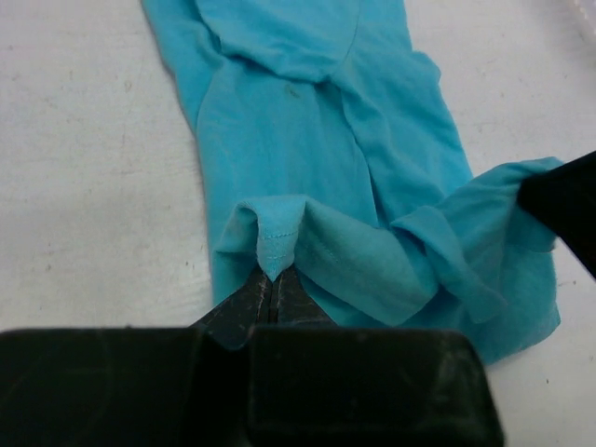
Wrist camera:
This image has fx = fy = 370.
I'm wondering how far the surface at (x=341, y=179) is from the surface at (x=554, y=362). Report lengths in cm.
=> 18.7 cm
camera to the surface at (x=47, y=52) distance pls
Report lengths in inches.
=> 8.7 in
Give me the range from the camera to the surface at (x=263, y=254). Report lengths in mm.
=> 124 mm
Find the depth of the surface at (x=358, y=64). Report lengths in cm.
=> 25.1 cm
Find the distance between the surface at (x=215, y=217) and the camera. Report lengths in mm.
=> 203 mm
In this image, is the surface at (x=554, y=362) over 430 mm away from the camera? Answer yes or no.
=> No
